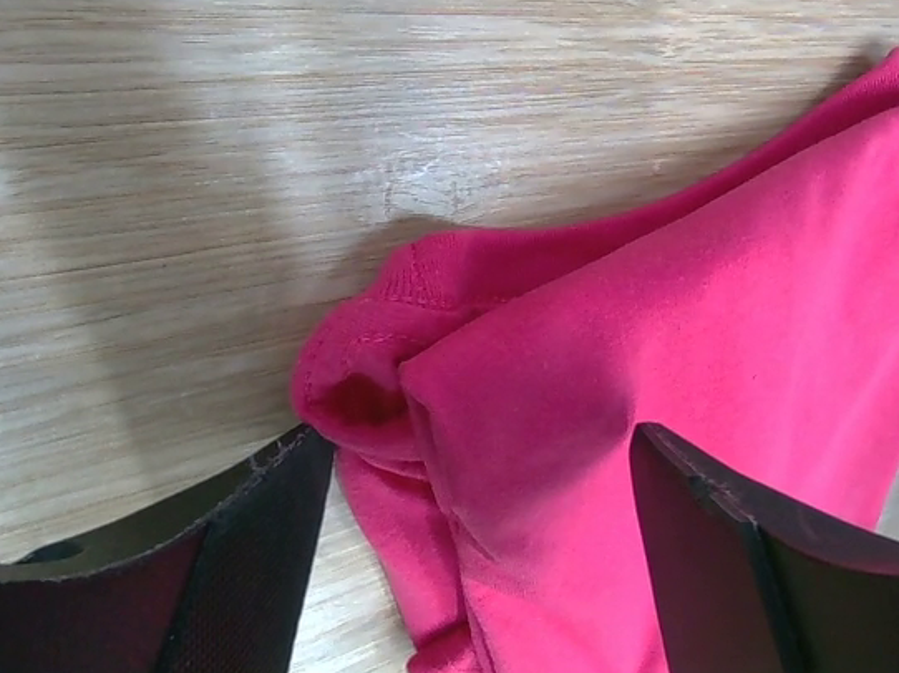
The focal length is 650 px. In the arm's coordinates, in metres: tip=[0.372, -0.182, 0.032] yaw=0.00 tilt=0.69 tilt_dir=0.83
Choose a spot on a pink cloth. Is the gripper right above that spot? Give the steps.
Pink cloth: at (760, 312)
Where the gripper would land: (484, 433)
Offset right in the picture: about 0.077 m
Offset up in the picture: about 0.020 m
Picture right, in the arm's axes = (cos(yaw), sin(yaw)) = (cos(0.00), sin(0.00)) = (1.000, 0.000)
Picture up, in the arm's axes = (-sin(yaw), cos(yaw)) = (0.000, 1.000)
Move = offset right * picture right + offset up * picture up = 0.077 * (1.000, 0.000) + 0.020 * (0.000, 1.000) = (0.077, 0.020) m
Goal = tip + move = (0.372, -0.182) + (0.077, 0.020) = (0.449, -0.162) m
Length of the move = sqrt(0.077^2 + 0.020^2) = 0.080 m
Lined up (within 0.02 m)? 0.080 >= 0.02, so no
